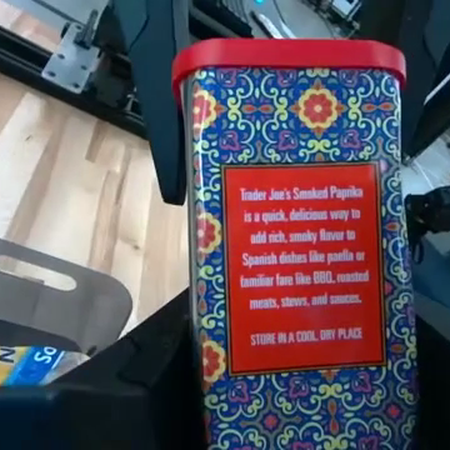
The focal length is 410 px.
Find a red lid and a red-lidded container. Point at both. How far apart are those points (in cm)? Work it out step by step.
Red lid: pixel (280, 54), depth ≈ 7.4 cm
Red-lidded container: pixel (305, 319), depth ≈ 7.2 cm
Offset across the image ≈ 4.8 cm
Depth offset = 7.4 - 7.2 = 0.2 cm
Straight-line distance = √(offset across the image² + depth offset²) = √(4.8² + 0.2²) = 4.8 cm
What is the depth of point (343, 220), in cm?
7.4
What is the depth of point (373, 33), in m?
0.116
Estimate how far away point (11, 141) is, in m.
0.439
